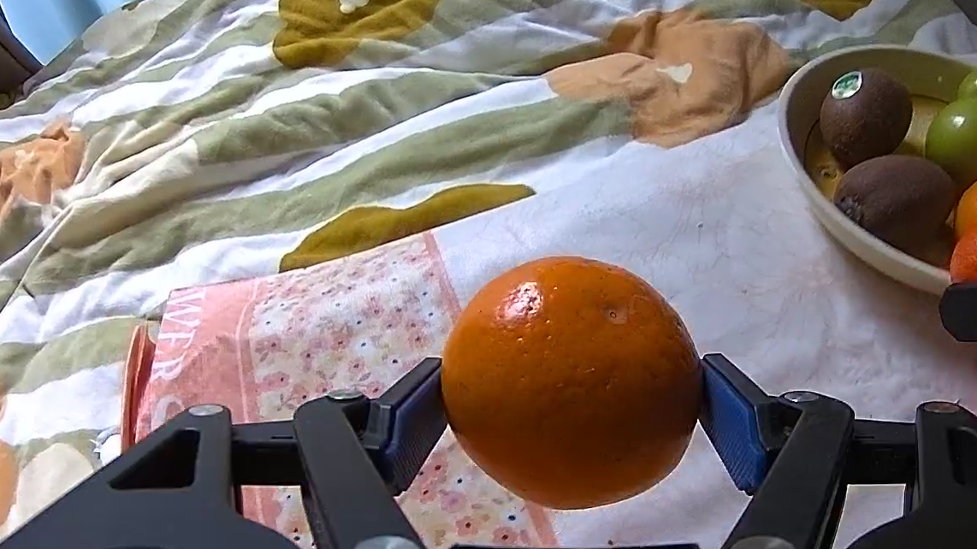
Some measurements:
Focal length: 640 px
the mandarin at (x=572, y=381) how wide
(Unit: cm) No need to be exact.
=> ~5 centimeters
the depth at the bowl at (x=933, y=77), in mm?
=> ~366 millimeters
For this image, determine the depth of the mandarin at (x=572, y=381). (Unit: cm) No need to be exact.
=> ~12 centimeters
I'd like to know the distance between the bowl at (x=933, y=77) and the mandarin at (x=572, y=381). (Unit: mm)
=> ~365 millimeters
